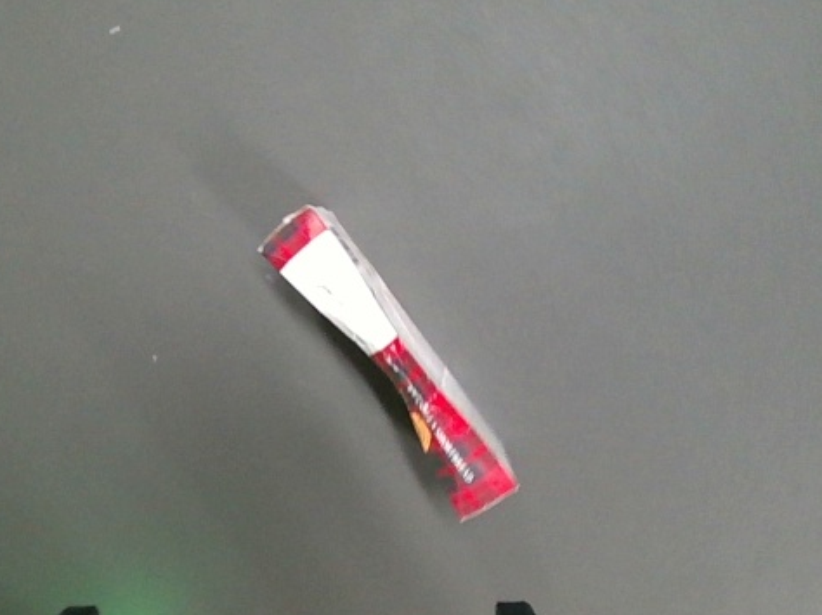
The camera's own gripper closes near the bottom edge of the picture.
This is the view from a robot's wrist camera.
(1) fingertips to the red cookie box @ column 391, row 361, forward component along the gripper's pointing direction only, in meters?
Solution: around 0.239 meters
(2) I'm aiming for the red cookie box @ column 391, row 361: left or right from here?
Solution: right
